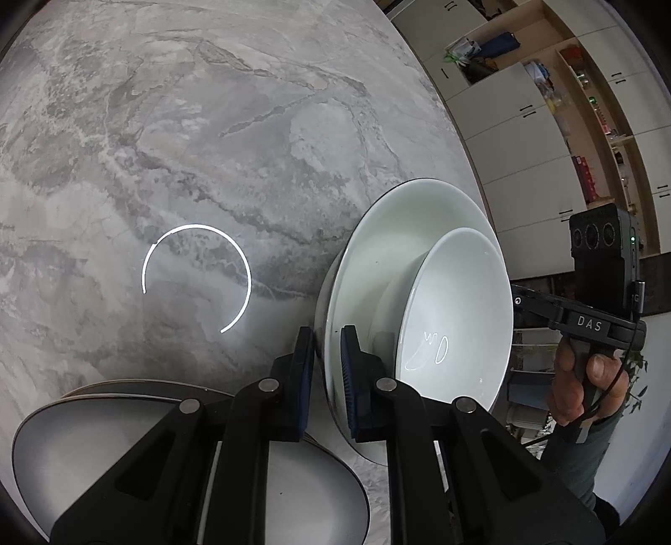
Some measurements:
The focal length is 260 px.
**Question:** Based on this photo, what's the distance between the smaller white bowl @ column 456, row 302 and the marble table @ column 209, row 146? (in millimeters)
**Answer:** ~183 mm.

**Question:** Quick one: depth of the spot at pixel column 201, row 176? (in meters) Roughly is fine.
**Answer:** ~0.13 m.

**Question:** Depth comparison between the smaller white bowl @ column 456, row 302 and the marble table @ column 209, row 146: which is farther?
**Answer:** The smaller white bowl.

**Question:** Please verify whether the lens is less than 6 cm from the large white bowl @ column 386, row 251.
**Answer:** No.

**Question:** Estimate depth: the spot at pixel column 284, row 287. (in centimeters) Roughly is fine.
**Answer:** ~15 cm.

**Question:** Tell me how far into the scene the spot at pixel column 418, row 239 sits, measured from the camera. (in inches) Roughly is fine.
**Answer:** ~6 in.

